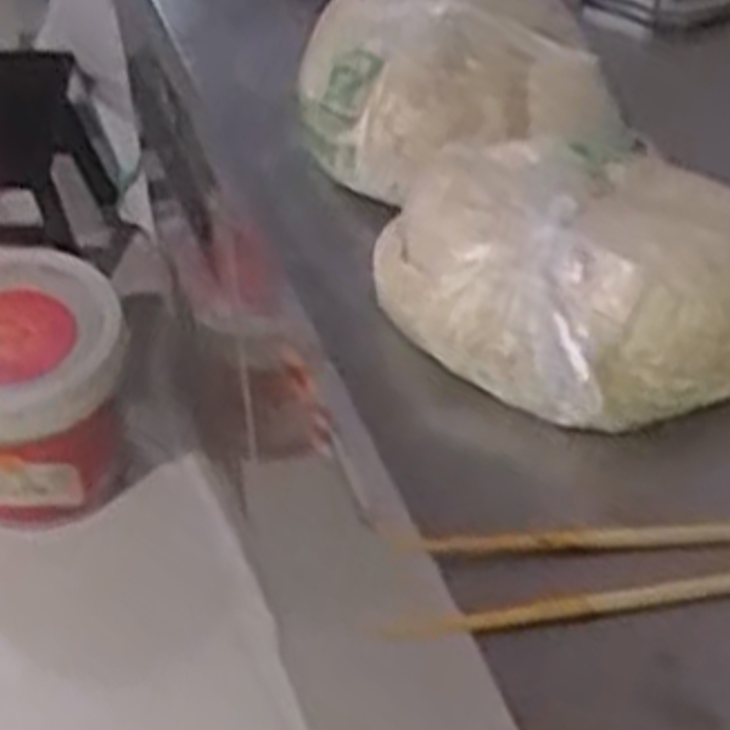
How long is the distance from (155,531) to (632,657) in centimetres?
110.2

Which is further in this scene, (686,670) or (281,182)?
(281,182)

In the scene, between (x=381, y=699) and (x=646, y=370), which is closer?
(x=646, y=370)

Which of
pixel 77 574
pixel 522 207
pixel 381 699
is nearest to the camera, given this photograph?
pixel 522 207

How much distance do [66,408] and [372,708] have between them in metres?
0.49

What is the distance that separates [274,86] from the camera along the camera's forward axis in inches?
35.48

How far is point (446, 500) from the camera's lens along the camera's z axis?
0.82 meters

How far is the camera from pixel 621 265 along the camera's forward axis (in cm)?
73.1

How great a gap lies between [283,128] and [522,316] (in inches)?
8.75

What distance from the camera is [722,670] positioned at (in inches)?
26.83

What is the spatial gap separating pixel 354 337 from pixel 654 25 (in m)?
0.24

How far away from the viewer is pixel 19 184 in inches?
71.81

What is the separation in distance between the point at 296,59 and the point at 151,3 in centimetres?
15.3

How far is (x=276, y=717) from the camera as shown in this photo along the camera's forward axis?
1605 millimetres

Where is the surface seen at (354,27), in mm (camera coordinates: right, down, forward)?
(-5, -172, 863)

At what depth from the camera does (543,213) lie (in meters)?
0.75

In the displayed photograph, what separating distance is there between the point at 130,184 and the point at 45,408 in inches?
13.19

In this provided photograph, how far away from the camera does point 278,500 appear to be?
132.3 cm

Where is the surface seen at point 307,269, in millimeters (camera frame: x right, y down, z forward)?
(-29, -48, 847)

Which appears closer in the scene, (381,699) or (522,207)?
(522,207)

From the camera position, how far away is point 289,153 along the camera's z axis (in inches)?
34.54

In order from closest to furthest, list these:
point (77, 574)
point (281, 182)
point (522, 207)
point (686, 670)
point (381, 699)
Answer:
point (686, 670) → point (522, 207) → point (281, 182) → point (381, 699) → point (77, 574)

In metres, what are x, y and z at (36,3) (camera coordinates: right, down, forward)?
(-0.401, -0.441, 2.051)
